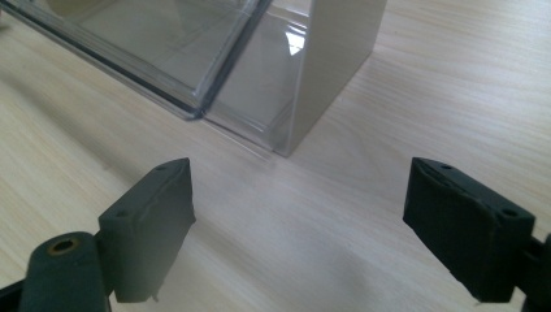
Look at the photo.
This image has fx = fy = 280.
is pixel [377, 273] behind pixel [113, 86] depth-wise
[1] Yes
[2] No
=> 2
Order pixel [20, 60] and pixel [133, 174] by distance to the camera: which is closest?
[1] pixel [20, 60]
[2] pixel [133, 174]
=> 2
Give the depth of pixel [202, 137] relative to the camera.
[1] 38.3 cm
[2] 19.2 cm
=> 2
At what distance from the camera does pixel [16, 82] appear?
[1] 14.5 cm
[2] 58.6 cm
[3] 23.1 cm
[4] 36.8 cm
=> 3
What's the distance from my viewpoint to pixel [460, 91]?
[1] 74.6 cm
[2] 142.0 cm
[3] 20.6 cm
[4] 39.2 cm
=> 3
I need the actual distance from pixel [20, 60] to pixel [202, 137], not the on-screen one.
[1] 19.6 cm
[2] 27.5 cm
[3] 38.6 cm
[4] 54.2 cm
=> 1
